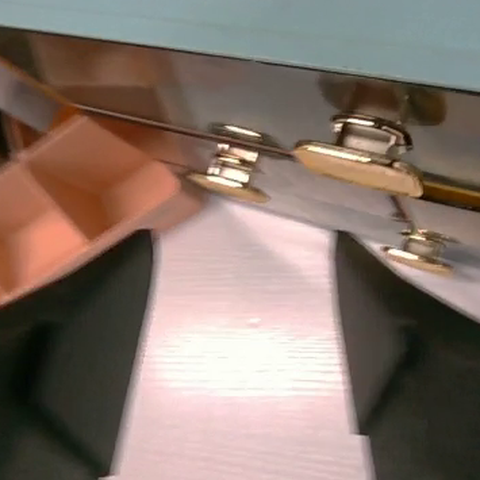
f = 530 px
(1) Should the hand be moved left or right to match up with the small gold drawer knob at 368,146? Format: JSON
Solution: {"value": "right"}
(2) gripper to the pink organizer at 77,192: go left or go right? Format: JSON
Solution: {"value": "left"}
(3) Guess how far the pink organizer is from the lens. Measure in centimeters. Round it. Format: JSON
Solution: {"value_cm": 40}
